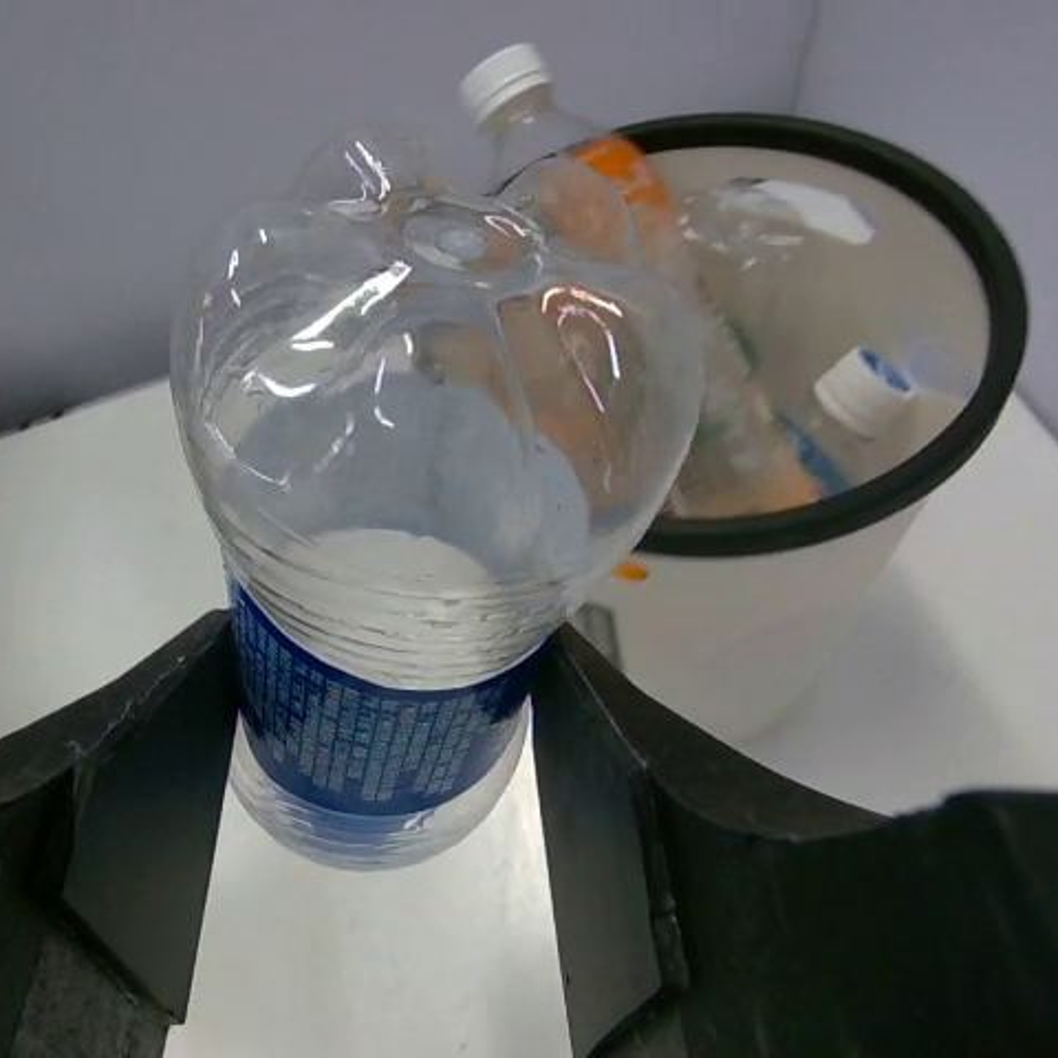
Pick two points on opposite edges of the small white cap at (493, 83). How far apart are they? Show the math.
True span ≈ 3.0 cm
Edges: (464, 101), (540, 57)
Apparent span = sqrt((540 - 464)^2 + (101 - 57)^2) = 88 px
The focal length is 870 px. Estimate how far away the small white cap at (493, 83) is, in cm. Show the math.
Depth = focal length * true span / apparent span = 870 * 3.0 / 88 = 29.7 cm
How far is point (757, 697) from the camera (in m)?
0.370
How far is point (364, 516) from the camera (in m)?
0.092
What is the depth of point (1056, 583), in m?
0.458
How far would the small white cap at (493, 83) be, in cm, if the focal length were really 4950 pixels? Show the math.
Depth = focal length * true span / apparent span = 4950 * 3.0 / 88 = 168.8 cm
